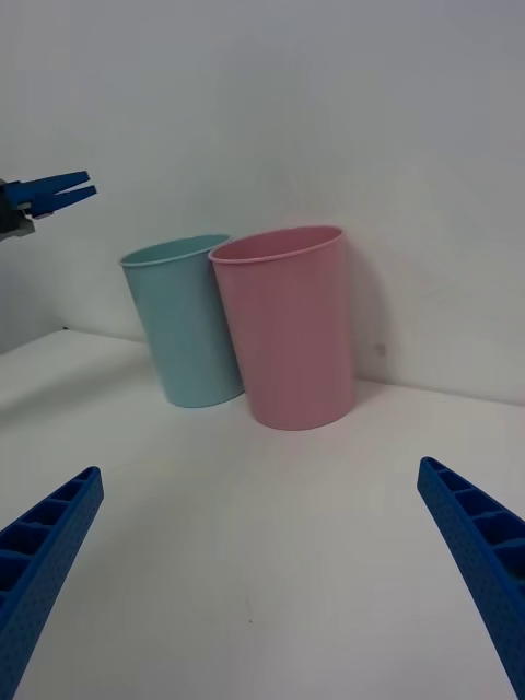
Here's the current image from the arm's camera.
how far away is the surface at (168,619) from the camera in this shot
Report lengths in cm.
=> 34.0 cm
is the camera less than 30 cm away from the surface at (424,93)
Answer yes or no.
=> no
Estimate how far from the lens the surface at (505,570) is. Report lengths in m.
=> 0.096 m
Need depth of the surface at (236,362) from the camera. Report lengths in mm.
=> 631 mm
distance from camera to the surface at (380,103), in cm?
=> 45.9 cm
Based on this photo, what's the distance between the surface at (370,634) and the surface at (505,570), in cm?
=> 25.5 cm
